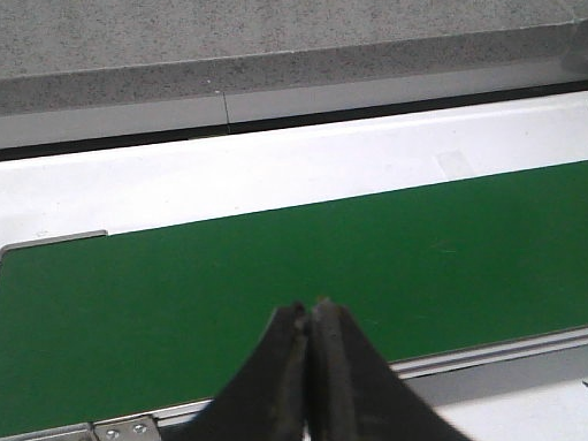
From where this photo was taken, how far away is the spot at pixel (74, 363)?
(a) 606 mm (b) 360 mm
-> (b) 360 mm
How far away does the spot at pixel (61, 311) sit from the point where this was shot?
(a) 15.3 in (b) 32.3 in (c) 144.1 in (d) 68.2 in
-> (a) 15.3 in
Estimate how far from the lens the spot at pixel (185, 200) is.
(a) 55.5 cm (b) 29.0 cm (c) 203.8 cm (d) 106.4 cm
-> (a) 55.5 cm
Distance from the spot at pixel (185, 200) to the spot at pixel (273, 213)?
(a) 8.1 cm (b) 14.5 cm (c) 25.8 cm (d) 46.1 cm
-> (b) 14.5 cm
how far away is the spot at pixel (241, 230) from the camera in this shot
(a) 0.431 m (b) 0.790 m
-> (a) 0.431 m
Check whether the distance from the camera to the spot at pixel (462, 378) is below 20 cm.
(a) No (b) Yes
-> (a) No
